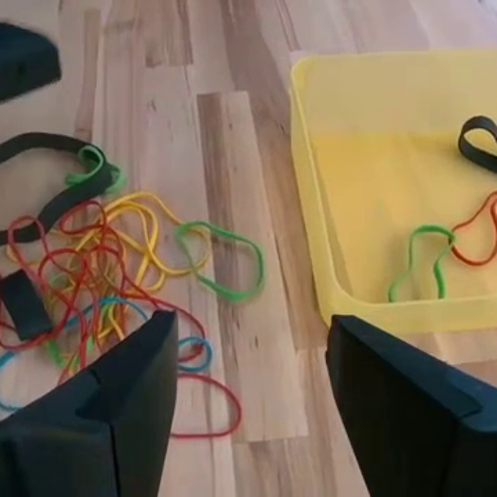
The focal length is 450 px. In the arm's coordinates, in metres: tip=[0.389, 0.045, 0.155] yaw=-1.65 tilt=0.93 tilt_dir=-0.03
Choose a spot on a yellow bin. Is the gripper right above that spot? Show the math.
Yellow bin: at (383, 104)
Where the gripper would land: (254, 441)
Offset right in the picture ≈ 0.106 m
Offset up in the picture ≈ 0.229 m
Picture right, in the arm's axes = (cos(yaw), sin(yaw)) = (cos(-1.65), sin(-1.65)) = (-0.079, -0.997)
Picture up, in the arm's axes = (-sin(yaw), cos(yaw)) = (0.997, -0.079)
Move = offset right × picture right + offset up × picture up = 0.106 × (-0.079, -0.997) + 0.229 × (0.997, -0.079) = (0.220, -0.124) m
Goal = tip + move = (0.389, 0.045) + (0.220, -0.124) = (0.609, -0.079) m
Distance to move = √(0.220² + (-0.124)²) = 0.253 m
Lined up (within 0.02 m)? 0.253 ≥ 0.02, so no
